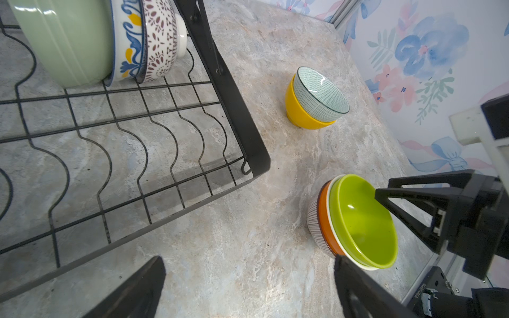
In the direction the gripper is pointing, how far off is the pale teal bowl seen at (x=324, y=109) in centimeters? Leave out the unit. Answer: 21.3
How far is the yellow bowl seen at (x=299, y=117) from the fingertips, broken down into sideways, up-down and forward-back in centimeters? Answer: right by 8.5, up by 1.3, forward by 24.7
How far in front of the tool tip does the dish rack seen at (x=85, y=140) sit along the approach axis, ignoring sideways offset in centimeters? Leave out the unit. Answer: 12.3
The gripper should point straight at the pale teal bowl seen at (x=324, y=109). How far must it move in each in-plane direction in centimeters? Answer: right by 11.2, up by 3.2
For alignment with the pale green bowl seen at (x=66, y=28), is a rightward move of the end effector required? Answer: Nope
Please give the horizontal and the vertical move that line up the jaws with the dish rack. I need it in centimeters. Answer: left by 18.2, up by 1.9
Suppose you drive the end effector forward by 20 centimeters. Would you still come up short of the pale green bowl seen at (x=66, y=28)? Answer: Nope
